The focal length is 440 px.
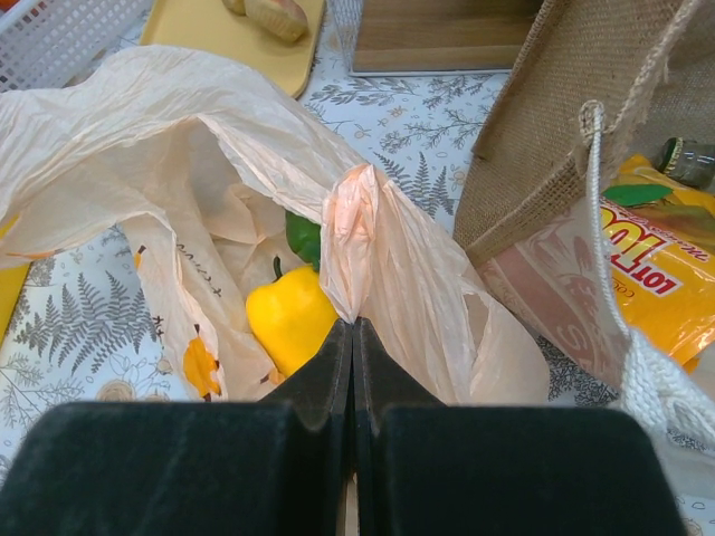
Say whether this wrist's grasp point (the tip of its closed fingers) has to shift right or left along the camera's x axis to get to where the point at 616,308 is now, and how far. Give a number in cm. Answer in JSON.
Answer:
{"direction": "right", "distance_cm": 6.7}

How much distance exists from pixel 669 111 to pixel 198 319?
0.36m

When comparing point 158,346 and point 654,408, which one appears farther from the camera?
point 158,346

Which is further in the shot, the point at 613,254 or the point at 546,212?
the point at 613,254

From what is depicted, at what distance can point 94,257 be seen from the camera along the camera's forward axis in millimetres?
436

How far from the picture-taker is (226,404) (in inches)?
1.39

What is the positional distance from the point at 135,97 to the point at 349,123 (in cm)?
20.4

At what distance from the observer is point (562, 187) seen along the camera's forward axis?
0.524 ft

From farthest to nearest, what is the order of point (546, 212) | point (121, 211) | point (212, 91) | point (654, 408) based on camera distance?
1. point (121, 211)
2. point (212, 91)
3. point (546, 212)
4. point (654, 408)

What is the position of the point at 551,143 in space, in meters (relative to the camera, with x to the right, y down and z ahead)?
(0.109, -0.073, 0.247)

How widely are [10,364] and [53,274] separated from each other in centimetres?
9.3

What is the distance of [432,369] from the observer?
16.6 cm

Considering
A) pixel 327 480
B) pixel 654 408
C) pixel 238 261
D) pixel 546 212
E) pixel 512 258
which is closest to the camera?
pixel 327 480

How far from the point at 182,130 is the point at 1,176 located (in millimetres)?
114

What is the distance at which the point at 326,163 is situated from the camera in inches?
10.45

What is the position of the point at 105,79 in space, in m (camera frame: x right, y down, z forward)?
(-0.170, -0.130, 0.292)

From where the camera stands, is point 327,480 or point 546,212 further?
point 546,212

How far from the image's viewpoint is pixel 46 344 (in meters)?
0.41

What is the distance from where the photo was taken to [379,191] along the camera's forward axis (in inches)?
6.03

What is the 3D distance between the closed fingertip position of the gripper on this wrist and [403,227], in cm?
4.1

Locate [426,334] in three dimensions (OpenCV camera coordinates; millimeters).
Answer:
(25, 23, 163)

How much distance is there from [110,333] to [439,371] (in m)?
0.35

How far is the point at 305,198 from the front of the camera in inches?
9.56

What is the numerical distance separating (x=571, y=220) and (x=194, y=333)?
22.0 centimetres

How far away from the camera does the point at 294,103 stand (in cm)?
29.3

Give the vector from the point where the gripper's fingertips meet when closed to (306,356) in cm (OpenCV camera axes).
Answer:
(-3.3, 3.8, 14.9)

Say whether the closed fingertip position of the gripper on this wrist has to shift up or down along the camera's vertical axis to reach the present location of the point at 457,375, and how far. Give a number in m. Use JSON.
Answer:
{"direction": "down", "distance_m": 0.022}
